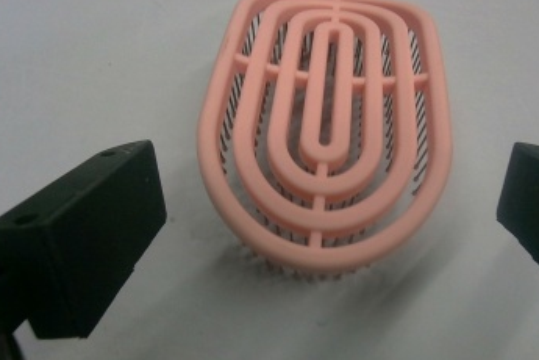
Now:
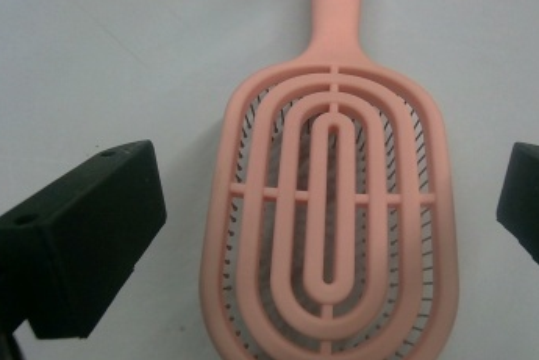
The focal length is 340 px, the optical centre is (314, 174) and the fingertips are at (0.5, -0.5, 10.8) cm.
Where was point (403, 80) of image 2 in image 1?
[404, 5]
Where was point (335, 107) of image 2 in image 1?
[336, 19]
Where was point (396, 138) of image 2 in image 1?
[392, 43]
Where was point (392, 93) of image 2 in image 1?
[393, 12]
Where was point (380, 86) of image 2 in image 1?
[381, 8]
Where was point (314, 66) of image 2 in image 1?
out of view
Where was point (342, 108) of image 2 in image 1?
[343, 20]
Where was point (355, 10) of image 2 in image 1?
out of view
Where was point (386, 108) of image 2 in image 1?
[385, 23]
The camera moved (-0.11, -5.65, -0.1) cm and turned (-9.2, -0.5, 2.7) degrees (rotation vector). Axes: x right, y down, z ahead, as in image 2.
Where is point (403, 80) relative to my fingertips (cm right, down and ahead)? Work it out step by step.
In image 1: (404, 5)
Lens distortion: small
Corrected for the turn = (404, 5) rotated by (9.2, 0.5, -2.7) degrees = (406, -75)
Parallax in y = -75 - 80 = -155 px
Pixels from centre = -75 - 174 = -249 px
Depth = (focal length · move down - pixels from centre · move ahead) / parallax = (340 · (-5.65) - (-249) · (-0.1)) / (-155) = (-1921 - 24.9) / (-155) = -1945.9 / (-155) = 12.6 cm
Right of the camera = (x - centre x) · depth / focal length = (403 - 314) · 12.6 / 340 = 3.3 cm
Down from the camera = (y - centre y) · depth / focal length = (80 - 174) · 12.6 / 340 = -3.5 cm
From the fingertips = (right, down, depth) - fingertips = (3.3, -3.5, 12.6) - (0.5, -0.5, 10.8) = (2.8, -3.0, 1.8) cm
Between the fingers? no
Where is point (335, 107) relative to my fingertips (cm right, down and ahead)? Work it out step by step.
In image 1: (336, 19)
Lens distortion: small
Corrected for the turn = (336, 19) rotated by (9.2, 0.5, -2.7) degrees = (332, -54)
Parallax in y = -54 - 107 = -161 px
Pixels from centre = -54 - 174 = -228 px
Depth = (focal length · move down - pixels from centre · move ahead) / parallax = (340 · (-5.65) - (-228) · (-0.1)) / (-161) = (-1921 - 22.8) / (-161) = -1943.8 / (-161) = 12.1 cm
Right of the camera = (x - centre x) · depth / focal length = (335 - 314) · 12.1 / 340 = 0.7 cm
Down from the camera = (y - centre y) · depth / focal length = (107 - 174) · 12.1 / 340 = -2.4 cm
From the fingertips = (right, down, depth) - fingertips = (0.7, -2.4, 12.1) - (0.5, -0.5, 10.8) = (0.2, -1.9, 1.3) cm
Between the fingers? no
